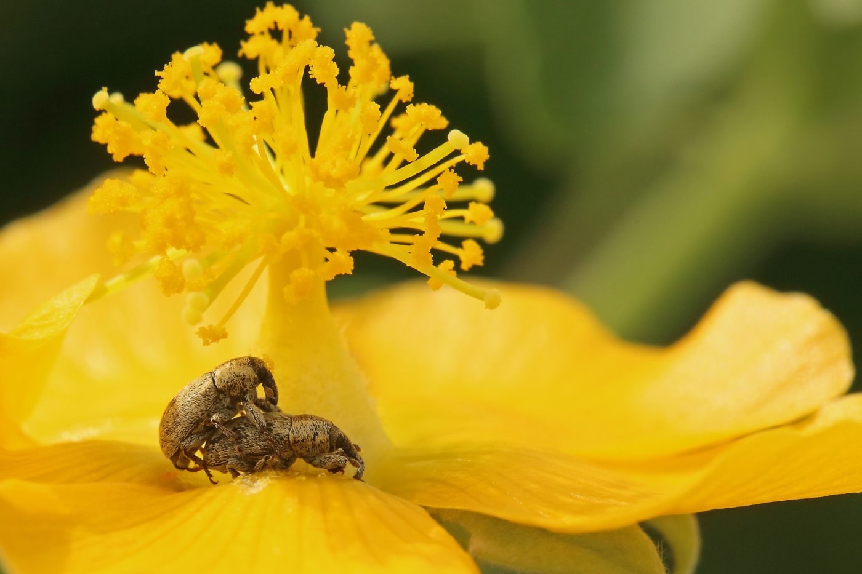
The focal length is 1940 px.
<question>So how far away from us is the brown weevil at (x=281, y=445) in this picture?
A. 0.045 m
B. 0.090 m</question>
<answer>A</answer>
<question>What's the as-the-crow-flies distance from the brown weevil at (x=281, y=445) to the flower center at (x=286, y=175)?</question>
<answer>0.007 m</answer>
